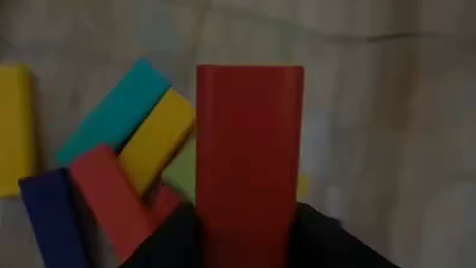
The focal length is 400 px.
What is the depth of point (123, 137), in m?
0.225
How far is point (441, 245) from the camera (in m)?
0.247
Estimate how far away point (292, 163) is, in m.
0.085
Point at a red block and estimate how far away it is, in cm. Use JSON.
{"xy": [250, 96], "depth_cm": 8.2}
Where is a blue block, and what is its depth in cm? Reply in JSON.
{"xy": [108, 126], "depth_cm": 22.4}
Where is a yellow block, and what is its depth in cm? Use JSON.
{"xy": [6, 81], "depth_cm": 22.3}
